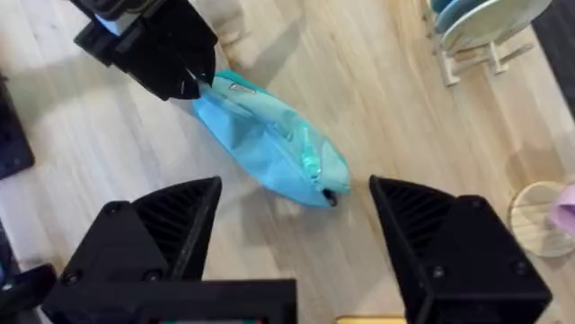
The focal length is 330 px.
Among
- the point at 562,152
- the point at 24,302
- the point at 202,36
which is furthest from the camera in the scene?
the point at 562,152

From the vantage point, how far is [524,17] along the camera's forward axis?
38.5 cm

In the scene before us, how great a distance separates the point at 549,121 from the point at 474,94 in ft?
0.35

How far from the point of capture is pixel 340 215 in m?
0.44

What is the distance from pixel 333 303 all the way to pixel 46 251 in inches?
15.34

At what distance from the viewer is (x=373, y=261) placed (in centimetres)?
43.9

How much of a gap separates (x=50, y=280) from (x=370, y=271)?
42.0 centimetres

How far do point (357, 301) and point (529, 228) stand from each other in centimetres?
24.9

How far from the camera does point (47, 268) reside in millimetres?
430

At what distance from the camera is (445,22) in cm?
39.8

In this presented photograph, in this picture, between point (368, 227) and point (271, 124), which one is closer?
point (271, 124)

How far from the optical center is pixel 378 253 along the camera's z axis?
440 mm

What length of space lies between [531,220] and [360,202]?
0.23m

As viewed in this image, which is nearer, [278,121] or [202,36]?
[202,36]

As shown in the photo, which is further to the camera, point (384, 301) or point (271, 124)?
point (384, 301)

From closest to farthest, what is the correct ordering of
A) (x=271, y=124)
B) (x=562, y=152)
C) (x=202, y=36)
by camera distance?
1. (x=202, y=36)
2. (x=271, y=124)
3. (x=562, y=152)

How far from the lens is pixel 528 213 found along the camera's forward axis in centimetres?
43.5

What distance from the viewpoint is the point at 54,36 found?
0.45 metres

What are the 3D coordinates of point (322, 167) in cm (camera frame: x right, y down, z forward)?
(3.4, 1.2, 36.9)

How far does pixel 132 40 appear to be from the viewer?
271mm

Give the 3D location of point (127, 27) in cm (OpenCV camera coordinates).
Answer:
(-13.1, -10.4, 26.2)

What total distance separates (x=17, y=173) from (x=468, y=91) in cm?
62.0

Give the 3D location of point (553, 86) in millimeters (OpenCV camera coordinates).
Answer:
(361, -97, 452)
